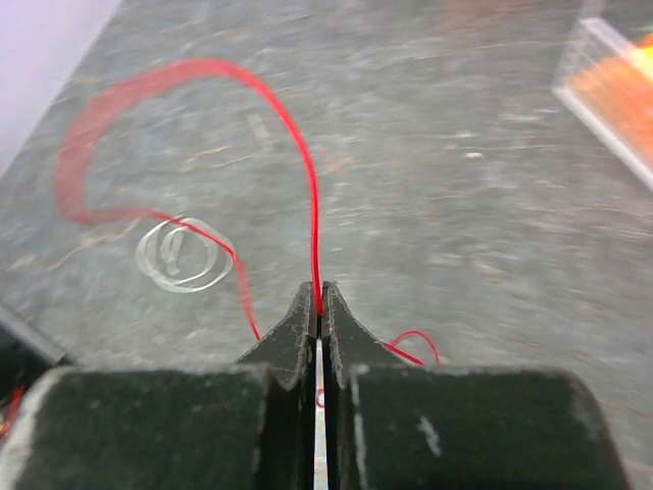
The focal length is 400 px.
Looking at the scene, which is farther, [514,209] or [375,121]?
[375,121]

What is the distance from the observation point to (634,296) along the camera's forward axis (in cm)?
29.7

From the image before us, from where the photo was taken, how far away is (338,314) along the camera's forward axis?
4.31 inches

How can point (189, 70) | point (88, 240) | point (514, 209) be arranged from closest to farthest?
point (514, 209) → point (88, 240) → point (189, 70)

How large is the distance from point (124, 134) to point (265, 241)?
0.273 m

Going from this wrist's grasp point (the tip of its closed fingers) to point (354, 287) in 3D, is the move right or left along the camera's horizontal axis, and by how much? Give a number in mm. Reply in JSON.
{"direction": "right", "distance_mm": 29}

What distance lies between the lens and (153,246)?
443 mm

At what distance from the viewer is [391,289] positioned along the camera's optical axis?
35.1cm

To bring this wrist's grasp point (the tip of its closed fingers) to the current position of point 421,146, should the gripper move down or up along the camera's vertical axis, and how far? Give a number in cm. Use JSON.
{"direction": "up", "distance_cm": 11.5}

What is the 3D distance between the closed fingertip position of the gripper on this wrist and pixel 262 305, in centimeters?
24.2

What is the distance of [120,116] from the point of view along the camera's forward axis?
53.4 centimetres

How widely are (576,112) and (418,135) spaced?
0.140 m

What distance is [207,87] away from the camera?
505 millimetres

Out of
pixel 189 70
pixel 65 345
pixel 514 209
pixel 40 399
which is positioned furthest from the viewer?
pixel 189 70

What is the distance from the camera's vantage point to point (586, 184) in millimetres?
334

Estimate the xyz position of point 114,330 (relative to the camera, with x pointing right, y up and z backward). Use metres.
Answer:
(-0.223, -0.090, -0.420)

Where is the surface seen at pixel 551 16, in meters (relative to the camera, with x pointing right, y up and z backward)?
(0.229, 0.231, -0.398)

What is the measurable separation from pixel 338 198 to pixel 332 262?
0.219 ft

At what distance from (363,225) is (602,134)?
0.727ft

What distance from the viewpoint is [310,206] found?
0.401 m

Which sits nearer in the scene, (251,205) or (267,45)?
(251,205)

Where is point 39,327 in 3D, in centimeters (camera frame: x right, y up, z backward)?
(-32.6, -9.3, -45.1)

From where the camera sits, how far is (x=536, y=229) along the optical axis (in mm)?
333

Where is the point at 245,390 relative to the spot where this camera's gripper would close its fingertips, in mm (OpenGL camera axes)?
(-4, 6, 117)

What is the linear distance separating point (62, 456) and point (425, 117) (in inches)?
16.35

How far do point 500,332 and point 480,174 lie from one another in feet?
0.468

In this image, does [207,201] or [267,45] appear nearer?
[207,201]
